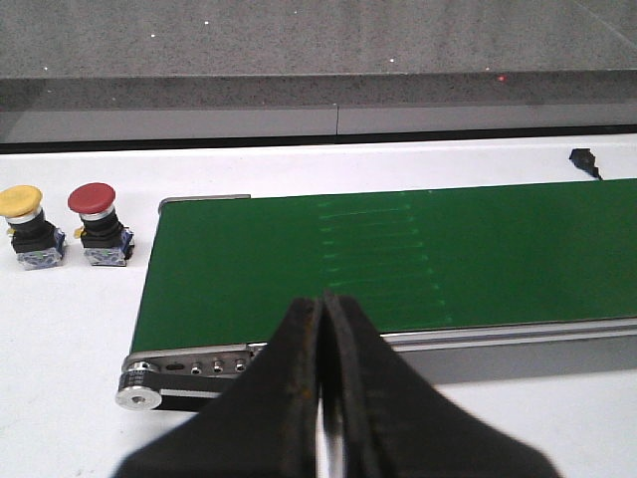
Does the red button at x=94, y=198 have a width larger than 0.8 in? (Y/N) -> Y
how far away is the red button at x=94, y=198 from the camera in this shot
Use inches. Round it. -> 17
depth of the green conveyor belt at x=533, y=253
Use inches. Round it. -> 15
